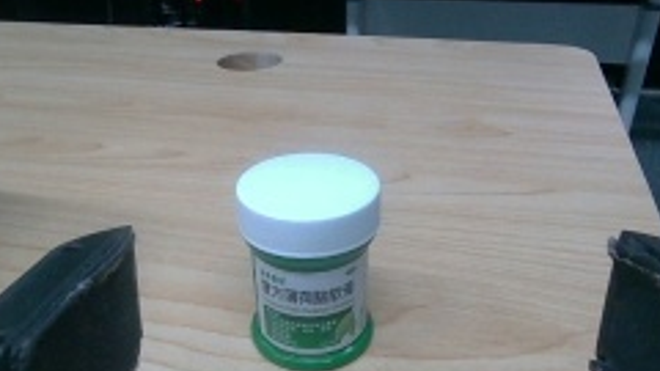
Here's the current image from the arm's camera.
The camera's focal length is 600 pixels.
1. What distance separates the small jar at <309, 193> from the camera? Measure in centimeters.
About 16.5 cm
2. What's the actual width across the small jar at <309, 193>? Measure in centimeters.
About 3.2 cm
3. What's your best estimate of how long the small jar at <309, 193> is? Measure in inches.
About 2.6 in
